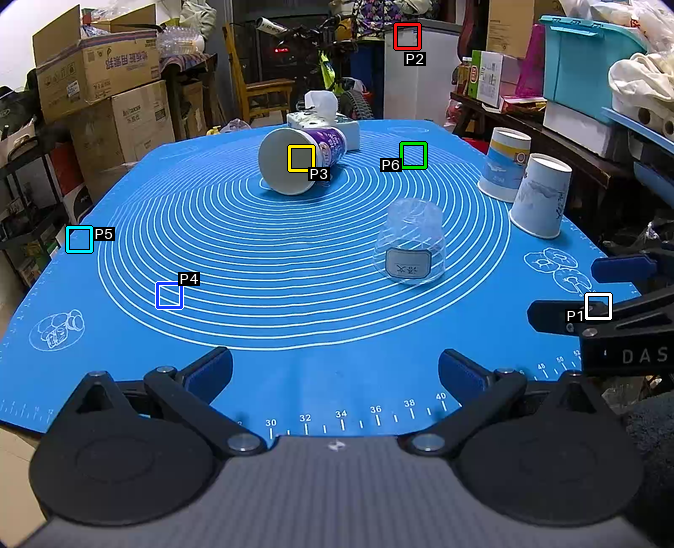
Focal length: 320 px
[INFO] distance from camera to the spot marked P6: 0.472m.
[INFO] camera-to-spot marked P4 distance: 0.233m.
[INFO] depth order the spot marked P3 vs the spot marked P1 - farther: The spot marked P3.
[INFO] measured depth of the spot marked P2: 1.258m.
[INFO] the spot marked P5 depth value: 0.313m.
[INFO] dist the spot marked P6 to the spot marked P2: 1.323m.
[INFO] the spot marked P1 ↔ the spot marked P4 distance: 0.287m.
